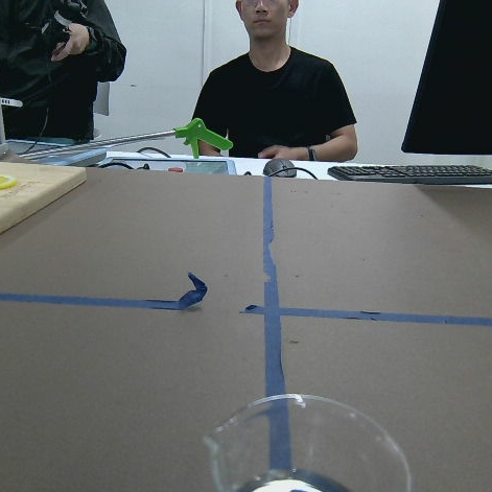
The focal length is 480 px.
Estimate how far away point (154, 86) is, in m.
2.490
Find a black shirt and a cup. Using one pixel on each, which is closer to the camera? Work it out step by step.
Black shirt: pixel (291, 104), depth: about 159.2 cm
Cup: pixel (291, 446), depth: about 19.3 cm
Comparison: 19.3 < 159.2
Answer: cup
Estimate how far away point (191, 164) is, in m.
1.102
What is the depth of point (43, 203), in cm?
49.7
